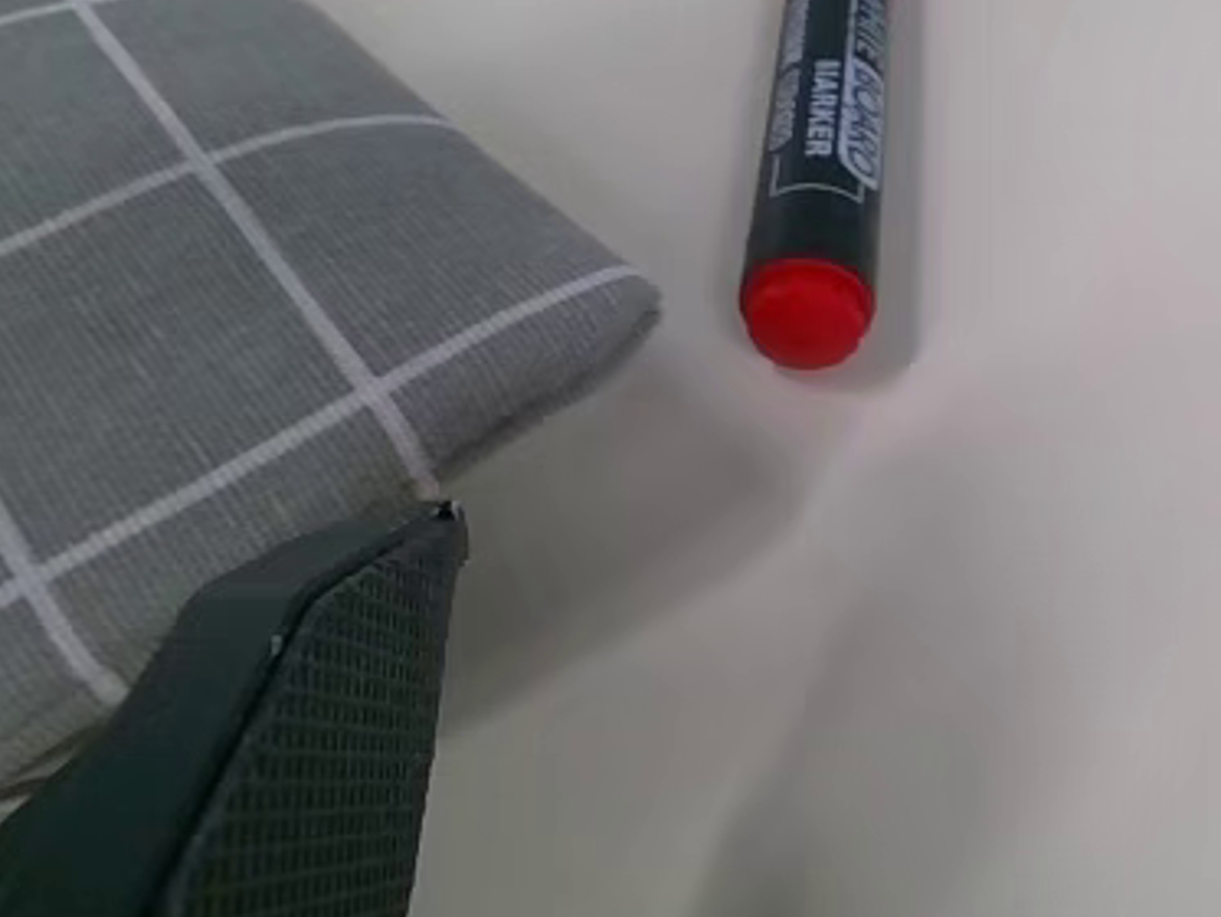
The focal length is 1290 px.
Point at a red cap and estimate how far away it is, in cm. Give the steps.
Location: (800, 306)
Edges: (741, 314), (872, 314)
Size in pixels = 872 - 741 = 131 px
True size ≈ 1.7 cm
Depth = focal length * true size / size in pixels = 1290 * 1.7 / 131 = 16.7 cm
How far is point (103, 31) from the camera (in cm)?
16.5
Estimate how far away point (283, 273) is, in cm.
14.1
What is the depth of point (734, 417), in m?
0.177
